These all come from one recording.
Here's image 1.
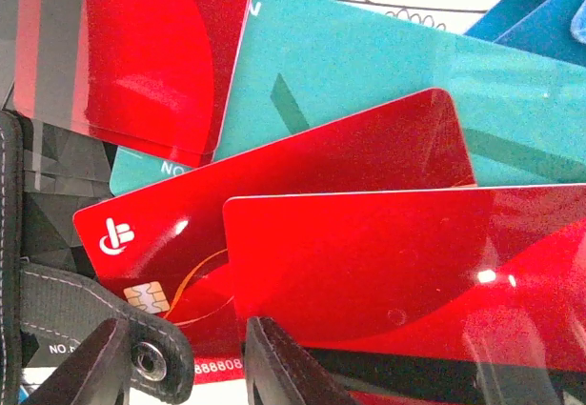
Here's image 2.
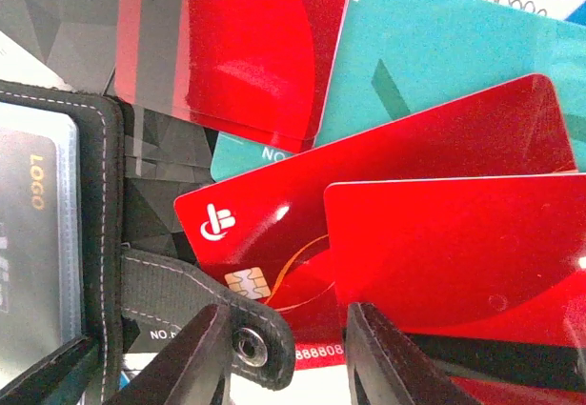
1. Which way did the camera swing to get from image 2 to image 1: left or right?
right
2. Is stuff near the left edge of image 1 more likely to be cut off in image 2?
no
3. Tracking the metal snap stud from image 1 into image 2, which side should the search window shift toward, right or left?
right
